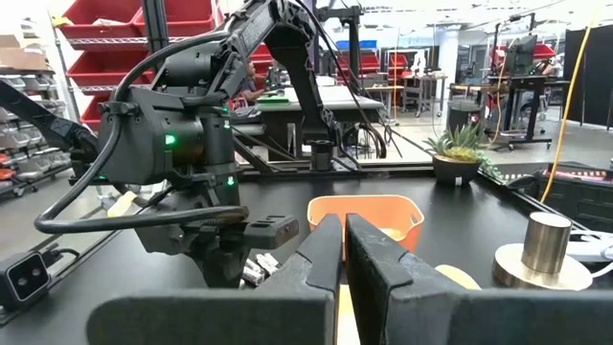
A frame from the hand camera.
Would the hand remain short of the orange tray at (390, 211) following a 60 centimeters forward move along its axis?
no
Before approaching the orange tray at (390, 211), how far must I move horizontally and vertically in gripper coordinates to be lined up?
12.5 centimeters right, 18.5 centimeters down
